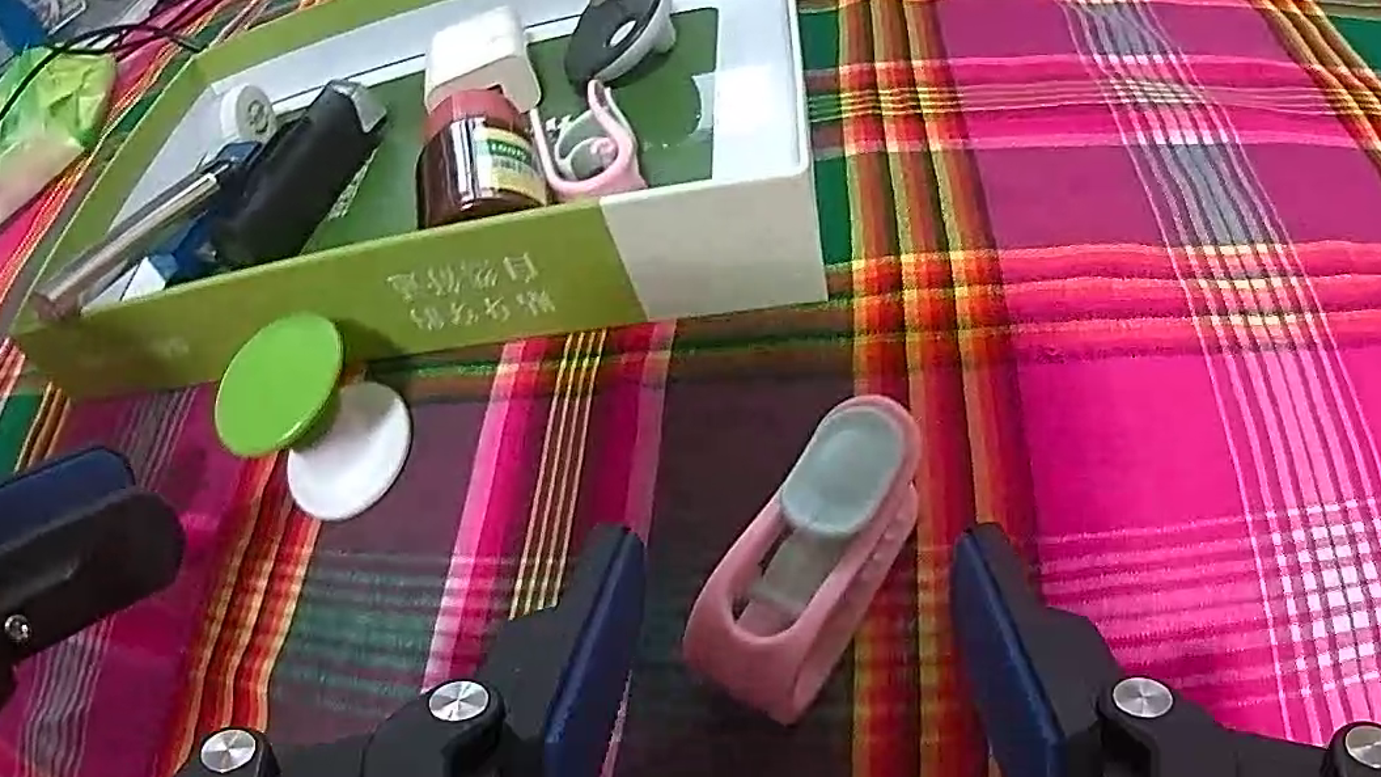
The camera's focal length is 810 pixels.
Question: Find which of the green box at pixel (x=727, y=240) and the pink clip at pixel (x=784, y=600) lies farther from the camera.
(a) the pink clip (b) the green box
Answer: (b) the green box

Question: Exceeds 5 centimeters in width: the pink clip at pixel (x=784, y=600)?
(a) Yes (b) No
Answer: (b) No

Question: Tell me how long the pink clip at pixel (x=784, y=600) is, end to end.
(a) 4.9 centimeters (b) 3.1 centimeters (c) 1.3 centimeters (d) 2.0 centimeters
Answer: (a) 4.9 centimeters

